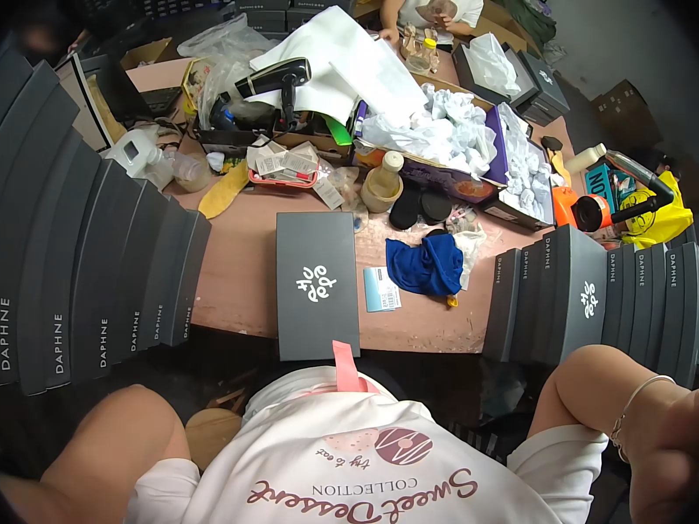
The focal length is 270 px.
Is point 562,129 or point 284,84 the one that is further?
point 562,129

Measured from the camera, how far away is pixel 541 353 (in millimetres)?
430

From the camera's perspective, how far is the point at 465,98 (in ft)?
1.97

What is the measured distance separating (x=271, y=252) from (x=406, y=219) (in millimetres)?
342

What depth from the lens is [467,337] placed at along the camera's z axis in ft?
2.12

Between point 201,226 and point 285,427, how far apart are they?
0.47 meters

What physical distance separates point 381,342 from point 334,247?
0.26 m

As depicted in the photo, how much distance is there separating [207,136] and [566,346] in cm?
91.7

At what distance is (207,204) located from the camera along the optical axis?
601 mm

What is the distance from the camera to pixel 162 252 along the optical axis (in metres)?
0.48

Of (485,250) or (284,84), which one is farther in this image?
(485,250)

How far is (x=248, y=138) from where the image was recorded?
560 millimetres

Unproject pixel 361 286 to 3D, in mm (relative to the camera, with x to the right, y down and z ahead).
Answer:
(28, 58, 631)

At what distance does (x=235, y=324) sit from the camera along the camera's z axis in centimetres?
57.5

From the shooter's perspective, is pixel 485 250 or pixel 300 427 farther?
pixel 485 250

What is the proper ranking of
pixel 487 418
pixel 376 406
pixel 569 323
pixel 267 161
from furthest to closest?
pixel 487 418, pixel 267 161, pixel 569 323, pixel 376 406

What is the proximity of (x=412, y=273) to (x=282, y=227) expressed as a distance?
0.32 metres

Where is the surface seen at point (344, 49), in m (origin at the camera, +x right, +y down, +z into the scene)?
(-0.012, -0.558, 0.539)

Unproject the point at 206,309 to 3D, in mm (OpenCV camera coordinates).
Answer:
(-340, 111, 566)

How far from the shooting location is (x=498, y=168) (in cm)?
60.0

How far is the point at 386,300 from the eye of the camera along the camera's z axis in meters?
0.63

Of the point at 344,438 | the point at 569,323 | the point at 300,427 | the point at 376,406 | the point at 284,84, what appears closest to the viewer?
the point at 344,438

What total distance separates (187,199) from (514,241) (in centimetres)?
96.2
